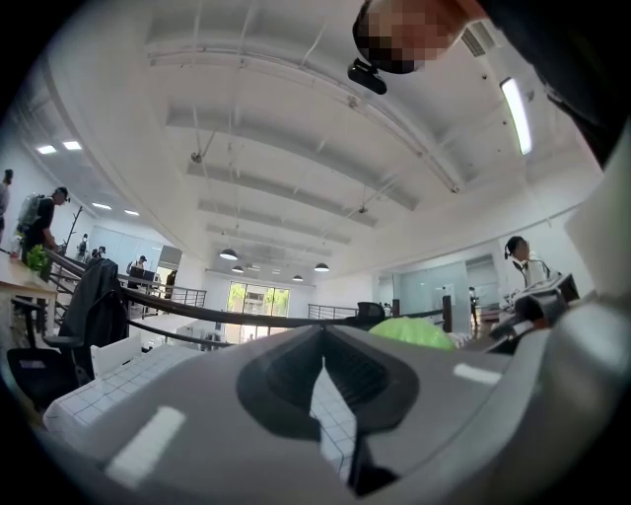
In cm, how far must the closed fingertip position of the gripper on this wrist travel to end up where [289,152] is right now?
278.5

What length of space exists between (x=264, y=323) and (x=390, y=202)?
3.84m

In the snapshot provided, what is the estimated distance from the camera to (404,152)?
2.16 metres

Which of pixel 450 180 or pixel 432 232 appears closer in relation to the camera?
pixel 450 180

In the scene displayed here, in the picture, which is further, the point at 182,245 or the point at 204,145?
the point at 182,245

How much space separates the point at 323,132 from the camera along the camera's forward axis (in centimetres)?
205.4

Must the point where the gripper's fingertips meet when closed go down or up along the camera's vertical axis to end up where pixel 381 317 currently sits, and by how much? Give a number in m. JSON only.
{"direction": "down", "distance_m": 0.512}

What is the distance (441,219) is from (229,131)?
183.70 inches

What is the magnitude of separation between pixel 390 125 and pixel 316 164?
54.05 inches

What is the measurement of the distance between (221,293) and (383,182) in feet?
22.42

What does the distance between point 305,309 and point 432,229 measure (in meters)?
5.49

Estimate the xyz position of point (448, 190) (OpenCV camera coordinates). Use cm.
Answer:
(295.2, -143.6, 264.7)

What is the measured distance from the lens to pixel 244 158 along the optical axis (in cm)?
256.4

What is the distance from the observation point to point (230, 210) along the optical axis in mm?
4084

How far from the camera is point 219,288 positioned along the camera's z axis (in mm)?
5474

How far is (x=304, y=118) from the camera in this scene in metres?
1.83

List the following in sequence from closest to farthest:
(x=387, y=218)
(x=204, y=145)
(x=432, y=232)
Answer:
(x=204, y=145) → (x=432, y=232) → (x=387, y=218)

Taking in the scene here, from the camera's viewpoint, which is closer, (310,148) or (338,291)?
(310,148)

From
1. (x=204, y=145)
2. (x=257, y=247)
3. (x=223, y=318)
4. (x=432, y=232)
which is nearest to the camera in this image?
(x=223, y=318)

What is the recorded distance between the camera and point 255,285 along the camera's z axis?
5.90m

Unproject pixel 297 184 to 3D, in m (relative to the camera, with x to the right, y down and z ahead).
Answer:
(-0.527, -1.628, 3.341)

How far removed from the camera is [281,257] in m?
6.47

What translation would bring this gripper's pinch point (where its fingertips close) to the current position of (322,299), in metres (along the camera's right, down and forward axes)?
(0.139, 1.910, 6.061)

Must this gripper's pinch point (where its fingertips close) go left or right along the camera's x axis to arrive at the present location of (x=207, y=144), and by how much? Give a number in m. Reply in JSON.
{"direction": "left", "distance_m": 1.785}

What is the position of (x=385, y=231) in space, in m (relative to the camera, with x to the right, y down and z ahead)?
(2.061, -0.692, 4.444)

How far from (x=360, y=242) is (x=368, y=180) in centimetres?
269.3

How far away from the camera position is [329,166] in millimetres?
2503
